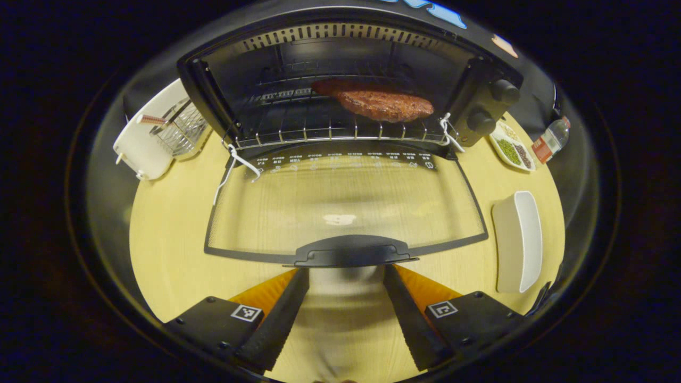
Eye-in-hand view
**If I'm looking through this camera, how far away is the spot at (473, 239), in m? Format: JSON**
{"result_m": 0.160}

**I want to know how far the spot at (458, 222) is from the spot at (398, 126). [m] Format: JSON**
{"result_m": 0.149}

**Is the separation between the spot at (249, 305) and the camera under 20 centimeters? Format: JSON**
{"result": true}

